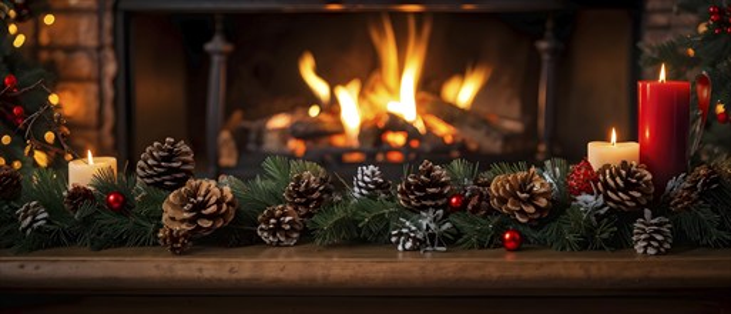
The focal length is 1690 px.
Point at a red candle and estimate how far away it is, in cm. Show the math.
Position in the image: (664, 127)
Opposite edges: (663, 64), (664, 189)
Span in pixels = √((664 − 663)² + (189 − 64)²) = 125 px
Real span ≈ 15.4 cm
Depth = focal length × real span ÷ span in pixels = 1690 × 15.4 ÷ 125 = 208.2 cm
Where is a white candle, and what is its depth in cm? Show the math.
Position in the image: (612, 152)
Opposite edges: (587, 154), (639, 149)
Span in pixels = √((639 − 587)² + (154 − 149)²) = 52 px
Real span ≈ 6.5 cm
Depth = focal length × real span ÷ span in pixels = 1690 × 6.5 ÷ 52 = 211.2 cm
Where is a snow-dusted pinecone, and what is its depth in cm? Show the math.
Position in the image: (166, 164)
Opposite edges: (137, 173), (193, 157)
Span in pixels = √((193 − 137)² + (173 − 157)²) = 58 px
Real span ≈ 7.2 cm
Depth = focal length × real span ÷ span in pixels = 1690 × 7.2 ÷ 58 = 209.8 cm
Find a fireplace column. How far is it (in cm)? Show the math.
Position in the image: (215, 93)
Opposite edges: (211, 176), (221, 16)
Span in pixels = √((221 − 211)² + (176 − 16)²) = 160 px
Real span ≈ 33.8 cm
Depth = focal length × real span ÷ span in pixels = 1690 × 33.8 ÷ 160 = 357.0 cm
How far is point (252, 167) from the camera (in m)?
3.621
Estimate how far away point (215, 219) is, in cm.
204.9
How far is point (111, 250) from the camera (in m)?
2.055
